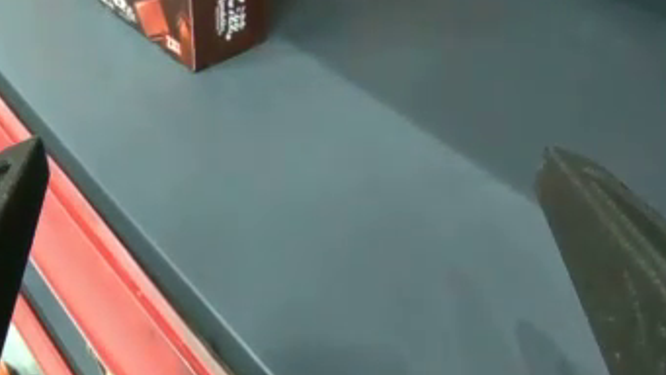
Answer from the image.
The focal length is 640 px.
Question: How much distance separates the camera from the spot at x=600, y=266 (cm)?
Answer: 10.9 centimeters or so.

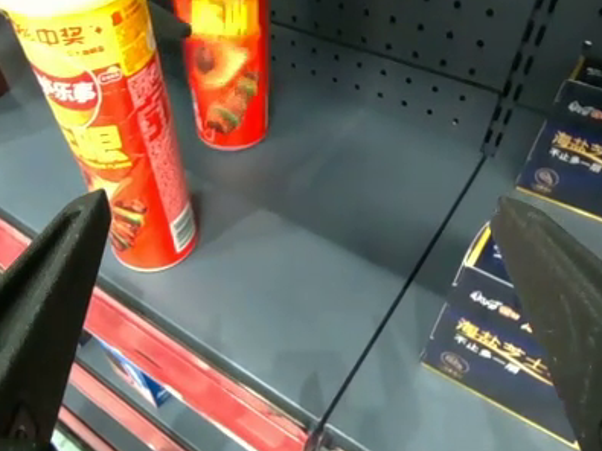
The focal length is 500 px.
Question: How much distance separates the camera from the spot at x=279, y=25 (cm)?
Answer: 49.9 centimeters or so.

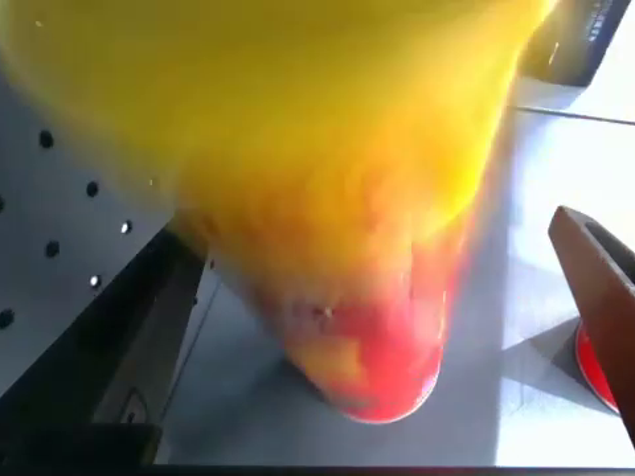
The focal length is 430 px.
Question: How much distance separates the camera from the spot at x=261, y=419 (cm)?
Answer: 22.3 centimeters or so.

